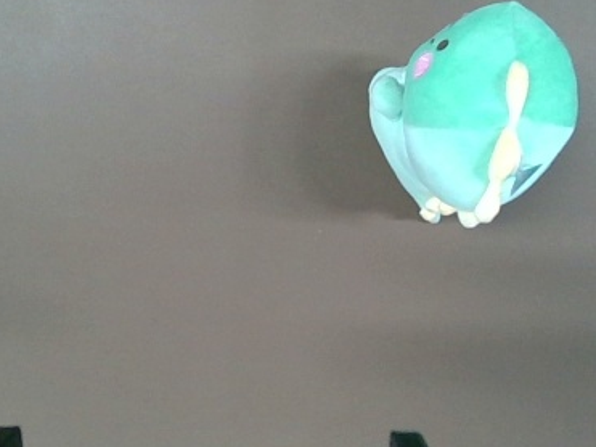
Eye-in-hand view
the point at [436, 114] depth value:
37.4 cm
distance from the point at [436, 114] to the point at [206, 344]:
31.8 cm
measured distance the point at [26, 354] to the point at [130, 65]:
29.2 cm
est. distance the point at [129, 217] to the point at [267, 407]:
22.0 cm
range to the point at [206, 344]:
57.8 cm
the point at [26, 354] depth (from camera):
58.0 cm
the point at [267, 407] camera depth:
58.9 cm
